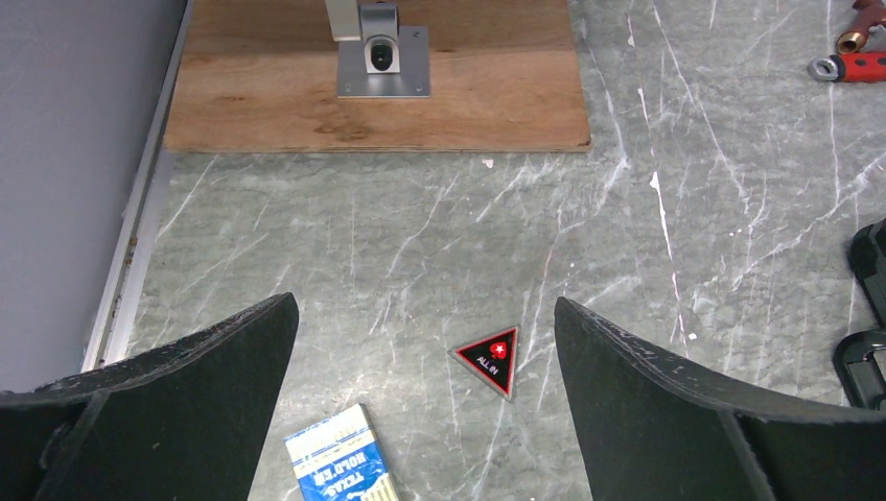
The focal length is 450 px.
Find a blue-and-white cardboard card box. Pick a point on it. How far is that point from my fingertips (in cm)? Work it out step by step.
Where the fingertips would meet: at (423, 306), depth ≈ 14.9 cm
Blue-and-white cardboard card box: at (340, 467), depth ≈ 34.9 cm
Ahead = object depth - fingertip depth = 34.9 - 14.9 = 20.0 cm
Right of the fingertips ≈ -7.3 cm
Down from the fingertips ≈ 14.9 cm
Total distance = sqrt(ahead^2 + right^2 + down^2) = sqrt(20.0^2 + (-7.3)^2 + 14.9^2) = 26.0 cm
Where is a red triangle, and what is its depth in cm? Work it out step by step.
Location: (487, 355)
Edges: (456, 358), (515, 363)
Apparent size = sqrt((515 - 456)^2 + (363 - 358)^2) = 59 px
True size ≈ 5.2 cm
Depth = focal length * true size / apparent size = 450 * 5.2 / 59 = 39.7 cm
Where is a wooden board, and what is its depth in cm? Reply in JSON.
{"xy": [256, 103], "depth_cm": 47.2}
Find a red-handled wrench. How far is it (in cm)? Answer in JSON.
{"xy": [859, 67], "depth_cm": 52.5}
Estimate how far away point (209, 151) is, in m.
0.46
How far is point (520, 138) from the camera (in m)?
0.47
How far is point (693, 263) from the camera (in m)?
0.45
